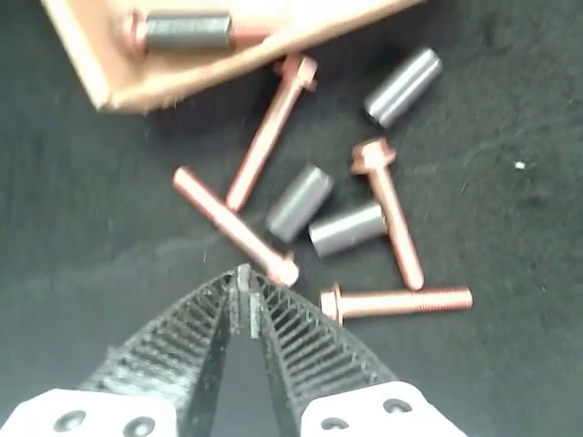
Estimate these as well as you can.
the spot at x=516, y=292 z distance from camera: 20.1 centimetres
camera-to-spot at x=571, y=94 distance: 17.7 centimetres
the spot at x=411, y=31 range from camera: 17.5 centimetres
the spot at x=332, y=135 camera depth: 18.7 centimetres
